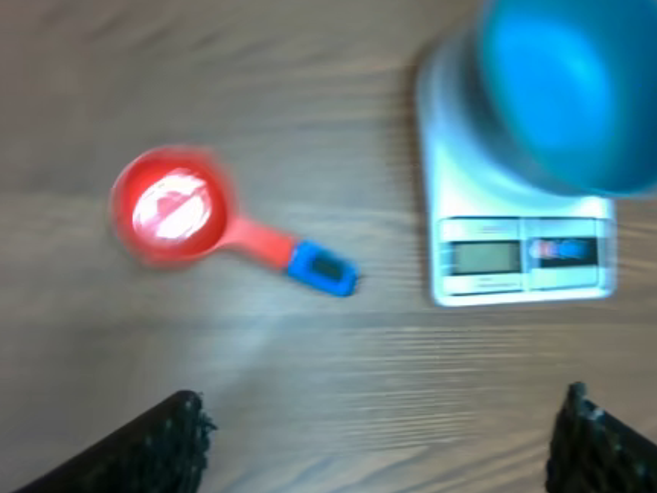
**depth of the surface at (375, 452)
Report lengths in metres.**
Approximately 0.325 m.

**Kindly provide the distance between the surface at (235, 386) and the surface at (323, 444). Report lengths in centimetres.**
The distance is about 6.8 cm.

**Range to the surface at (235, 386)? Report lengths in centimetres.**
Close to 31.3 cm.

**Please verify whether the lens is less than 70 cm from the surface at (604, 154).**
yes

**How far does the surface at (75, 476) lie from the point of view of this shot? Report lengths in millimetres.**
Looks like 65 mm.

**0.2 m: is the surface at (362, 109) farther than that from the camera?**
yes

